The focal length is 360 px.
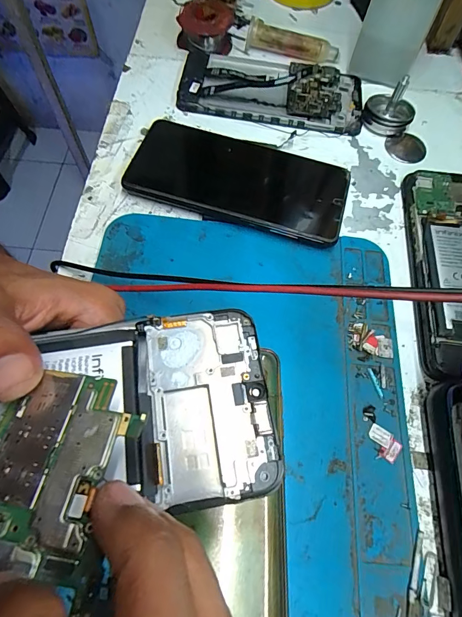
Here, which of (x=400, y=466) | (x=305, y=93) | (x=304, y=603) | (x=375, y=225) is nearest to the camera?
(x=304, y=603)

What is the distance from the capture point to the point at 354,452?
19.8 cm

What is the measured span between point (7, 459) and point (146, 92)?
316 mm

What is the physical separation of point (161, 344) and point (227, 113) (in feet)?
0.782

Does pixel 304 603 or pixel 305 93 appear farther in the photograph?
pixel 305 93

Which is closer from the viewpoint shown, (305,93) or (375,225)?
(375,225)

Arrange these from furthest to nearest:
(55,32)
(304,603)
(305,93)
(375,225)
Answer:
(55,32) > (305,93) > (375,225) > (304,603)

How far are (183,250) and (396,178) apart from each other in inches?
7.14

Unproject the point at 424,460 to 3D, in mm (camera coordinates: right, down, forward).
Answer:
(108, 84, 198)

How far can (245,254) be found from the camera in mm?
250

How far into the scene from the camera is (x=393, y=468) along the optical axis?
0.640ft

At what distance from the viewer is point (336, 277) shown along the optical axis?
243 mm

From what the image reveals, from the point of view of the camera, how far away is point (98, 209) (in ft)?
0.845

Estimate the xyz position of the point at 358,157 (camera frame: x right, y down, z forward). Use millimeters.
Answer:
(105, -124, 294)

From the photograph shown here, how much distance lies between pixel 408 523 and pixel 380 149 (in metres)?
0.272

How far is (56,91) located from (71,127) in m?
0.151

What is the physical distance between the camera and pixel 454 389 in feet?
0.634

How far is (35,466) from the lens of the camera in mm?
98

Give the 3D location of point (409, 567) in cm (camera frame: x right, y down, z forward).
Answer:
(8.8, 12.8, 17.6)

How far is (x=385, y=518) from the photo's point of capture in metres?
0.185

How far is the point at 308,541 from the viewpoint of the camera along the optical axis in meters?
0.179

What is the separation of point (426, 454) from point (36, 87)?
1.787 m

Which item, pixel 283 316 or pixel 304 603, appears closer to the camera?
pixel 304 603
